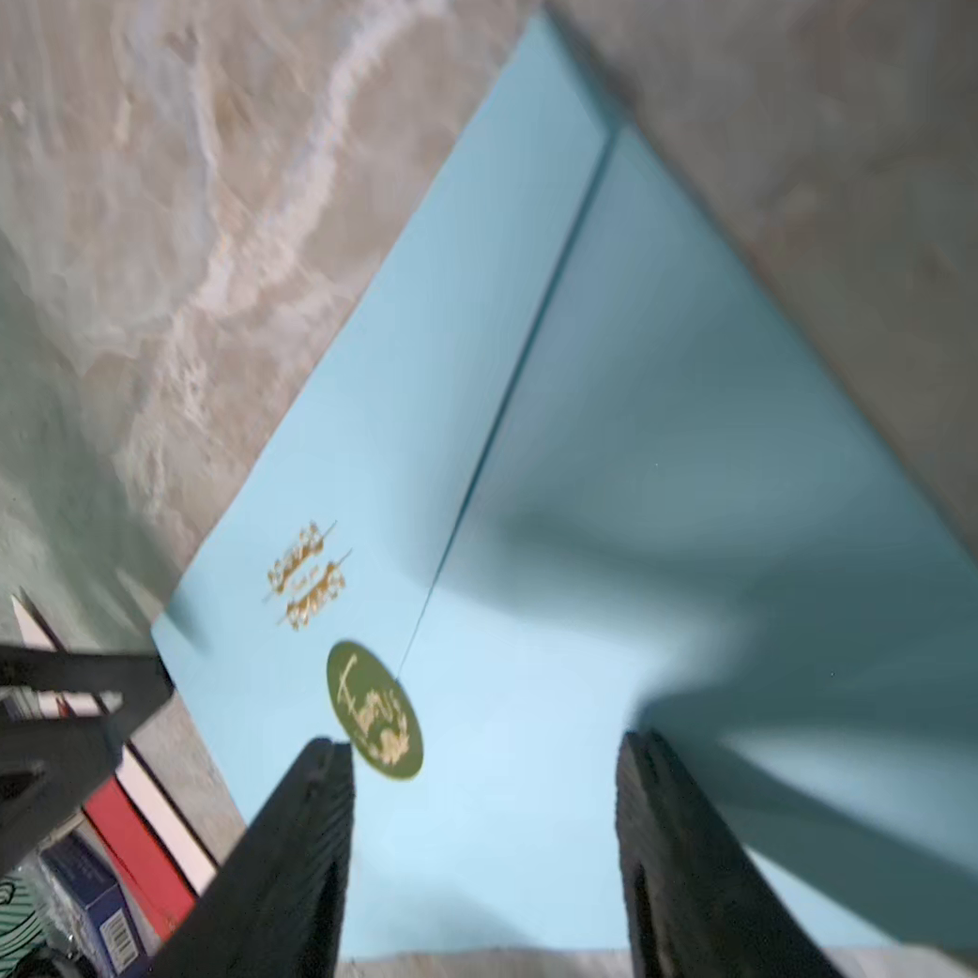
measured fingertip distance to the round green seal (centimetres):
5
